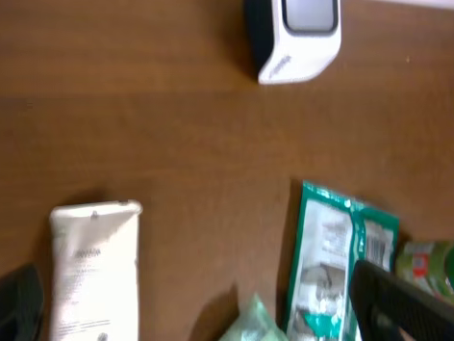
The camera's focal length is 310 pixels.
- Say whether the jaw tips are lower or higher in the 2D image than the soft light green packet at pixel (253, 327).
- higher
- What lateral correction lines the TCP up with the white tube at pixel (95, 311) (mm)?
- left: 76 millimetres
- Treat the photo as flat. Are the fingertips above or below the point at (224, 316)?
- above
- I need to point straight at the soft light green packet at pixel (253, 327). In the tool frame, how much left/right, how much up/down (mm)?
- right: 50 millimetres; down: 179 millimetres
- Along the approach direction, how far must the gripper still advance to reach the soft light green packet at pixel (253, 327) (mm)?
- 118 millimetres
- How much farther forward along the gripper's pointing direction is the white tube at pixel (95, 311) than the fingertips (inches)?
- 3.6 inches
